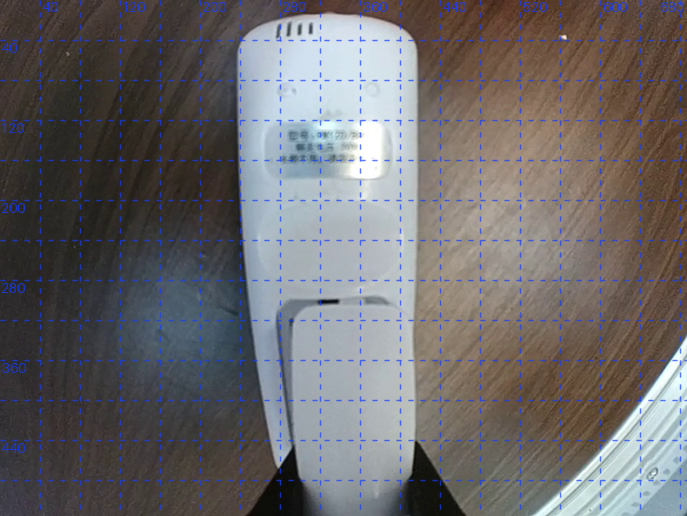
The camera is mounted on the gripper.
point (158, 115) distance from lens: 0.086 m
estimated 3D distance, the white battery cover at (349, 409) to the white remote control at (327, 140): 0.056 m
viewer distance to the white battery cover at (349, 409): 0.070 m
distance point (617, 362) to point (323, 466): 0.139 m
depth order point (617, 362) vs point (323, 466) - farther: point (617, 362)
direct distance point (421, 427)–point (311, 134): 0.107 m
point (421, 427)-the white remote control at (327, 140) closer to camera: the white remote control at (327, 140)
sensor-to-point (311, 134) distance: 0.072 m
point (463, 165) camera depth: 0.099 m
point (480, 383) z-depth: 0.121 m
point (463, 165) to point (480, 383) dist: 0.076 m
